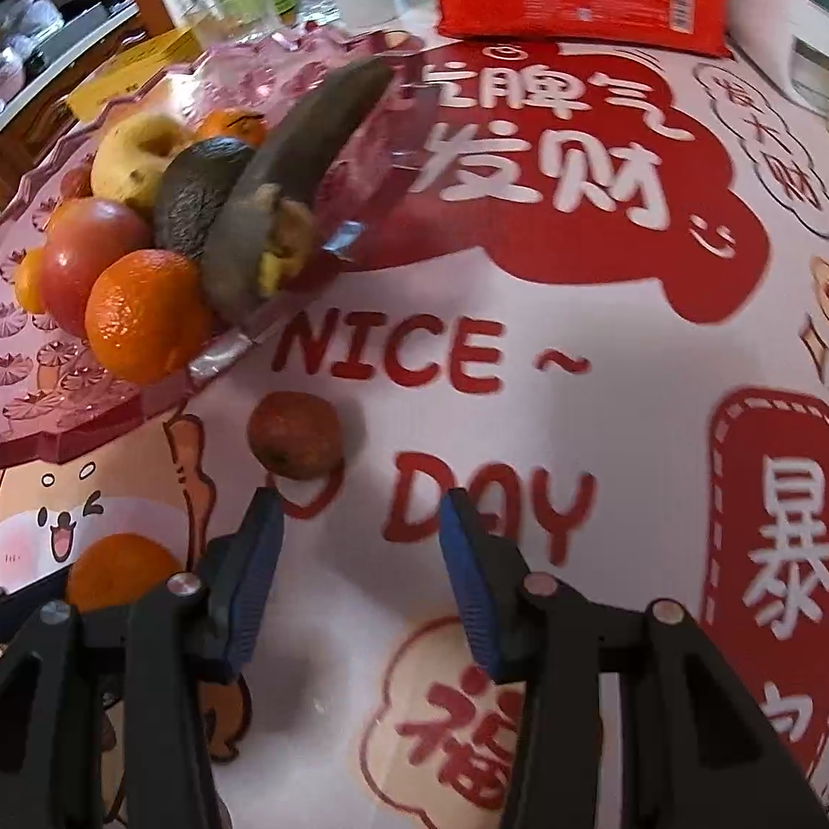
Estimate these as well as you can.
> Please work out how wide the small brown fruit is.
The small brown fruit: about 32 millimeters.
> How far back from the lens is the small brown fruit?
139 millimeters from the camera.
